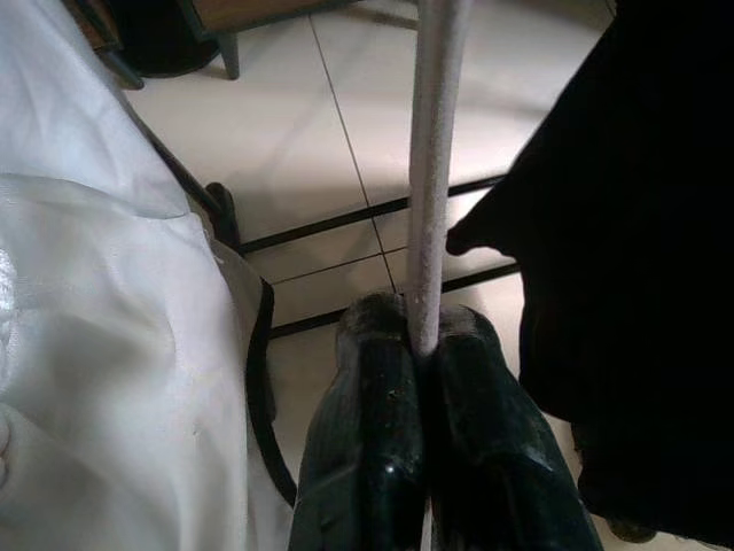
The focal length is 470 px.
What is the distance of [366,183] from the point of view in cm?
82.9

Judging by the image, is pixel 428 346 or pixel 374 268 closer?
pixel 428 346

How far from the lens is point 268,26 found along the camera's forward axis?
2.942 ft

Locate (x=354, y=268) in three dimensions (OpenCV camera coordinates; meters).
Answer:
(-0.025, -0.016, 0.803)

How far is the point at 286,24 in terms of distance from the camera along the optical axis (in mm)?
897

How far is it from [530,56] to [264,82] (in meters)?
0.500

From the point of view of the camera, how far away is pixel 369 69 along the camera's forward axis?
2.856 feet

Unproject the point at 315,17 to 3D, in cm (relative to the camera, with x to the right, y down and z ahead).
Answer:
(-10.3, -50.0, 89.7)

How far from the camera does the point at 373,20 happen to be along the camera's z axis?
89.1 centimetres

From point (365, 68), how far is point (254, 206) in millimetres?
331

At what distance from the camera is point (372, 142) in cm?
84.1

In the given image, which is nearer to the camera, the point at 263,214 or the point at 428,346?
the point at 428,346

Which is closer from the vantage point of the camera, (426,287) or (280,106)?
(426,287)

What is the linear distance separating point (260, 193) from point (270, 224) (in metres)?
0.060

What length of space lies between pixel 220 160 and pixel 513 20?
619mm

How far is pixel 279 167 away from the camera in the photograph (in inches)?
33.09

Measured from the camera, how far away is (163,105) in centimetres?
87.9
